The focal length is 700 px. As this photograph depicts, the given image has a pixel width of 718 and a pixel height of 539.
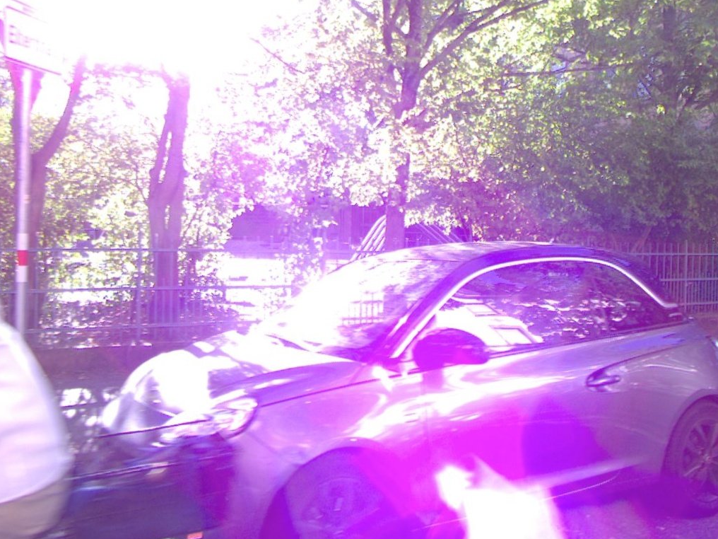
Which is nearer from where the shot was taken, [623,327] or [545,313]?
[623,327]

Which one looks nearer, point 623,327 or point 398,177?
point 623,327

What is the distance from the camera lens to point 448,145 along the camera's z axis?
11053 mm

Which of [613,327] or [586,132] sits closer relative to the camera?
[613,327]

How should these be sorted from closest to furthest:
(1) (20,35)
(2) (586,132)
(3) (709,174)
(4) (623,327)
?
(4) (623,327), (1) (20,35), (3) (709,174), (2) (586,132)

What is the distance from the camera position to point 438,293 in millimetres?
3291

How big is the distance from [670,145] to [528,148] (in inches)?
80.0

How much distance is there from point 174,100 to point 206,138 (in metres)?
2.30

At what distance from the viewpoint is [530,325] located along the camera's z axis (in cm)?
393

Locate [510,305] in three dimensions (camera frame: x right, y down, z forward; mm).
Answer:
(853, 193, 4033)

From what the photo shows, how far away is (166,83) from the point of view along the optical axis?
24.3ft

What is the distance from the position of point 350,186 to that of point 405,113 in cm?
121

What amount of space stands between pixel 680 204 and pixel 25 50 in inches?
375

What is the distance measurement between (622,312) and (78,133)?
6845 mm

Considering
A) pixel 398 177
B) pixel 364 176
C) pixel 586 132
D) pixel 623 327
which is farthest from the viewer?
pixel 586 132

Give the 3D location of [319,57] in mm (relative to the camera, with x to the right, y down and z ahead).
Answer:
(-456, -2352, 7909)

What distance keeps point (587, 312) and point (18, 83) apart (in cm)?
552

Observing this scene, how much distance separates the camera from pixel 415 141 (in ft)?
26.7

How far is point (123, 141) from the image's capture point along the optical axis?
8153 millimetres

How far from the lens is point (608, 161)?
9725 mm

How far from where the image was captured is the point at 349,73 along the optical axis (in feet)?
27.2

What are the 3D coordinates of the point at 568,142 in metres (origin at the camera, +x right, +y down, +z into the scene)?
(3.00, -1.76, 10.17)

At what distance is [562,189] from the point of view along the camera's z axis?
9.56 metres
